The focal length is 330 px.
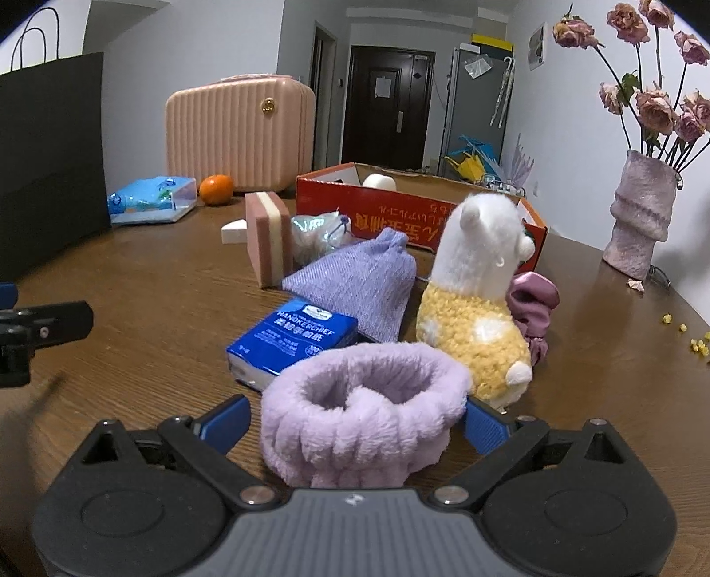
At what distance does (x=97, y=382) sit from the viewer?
0.585ft

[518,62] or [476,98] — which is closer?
[518,62]

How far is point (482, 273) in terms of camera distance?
0.602ft

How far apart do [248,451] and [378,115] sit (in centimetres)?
495.7

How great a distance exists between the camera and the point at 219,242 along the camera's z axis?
1.284 ft

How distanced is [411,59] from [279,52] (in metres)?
2.45

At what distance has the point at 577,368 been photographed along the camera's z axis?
0.782 ft

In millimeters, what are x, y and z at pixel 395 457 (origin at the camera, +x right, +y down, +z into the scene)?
(13, 46, 105)

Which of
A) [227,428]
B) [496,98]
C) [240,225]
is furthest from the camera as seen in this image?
[496,98]

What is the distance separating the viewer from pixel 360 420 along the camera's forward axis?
0.10 m

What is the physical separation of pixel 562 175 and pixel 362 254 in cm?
155.4

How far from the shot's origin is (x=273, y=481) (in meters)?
0.14

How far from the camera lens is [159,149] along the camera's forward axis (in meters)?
2.66

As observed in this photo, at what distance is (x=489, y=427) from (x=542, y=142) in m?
2.09

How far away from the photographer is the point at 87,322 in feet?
0.41

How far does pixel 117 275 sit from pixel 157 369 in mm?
191

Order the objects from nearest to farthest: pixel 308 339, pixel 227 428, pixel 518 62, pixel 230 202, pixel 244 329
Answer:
pixel 227 428, pixel 308 339, pixel 244 329, pixel 230 202, pixel 518 62

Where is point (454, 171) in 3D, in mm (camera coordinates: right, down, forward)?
(887, -1337, 2672)

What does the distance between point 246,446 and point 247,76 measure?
710 mm

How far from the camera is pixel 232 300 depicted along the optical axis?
0.28m

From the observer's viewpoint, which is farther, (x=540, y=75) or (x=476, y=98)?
(x=476, y=98)

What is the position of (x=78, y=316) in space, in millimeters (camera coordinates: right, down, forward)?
(-135, -2, 119)

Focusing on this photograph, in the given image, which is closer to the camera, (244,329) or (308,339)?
(308,339)
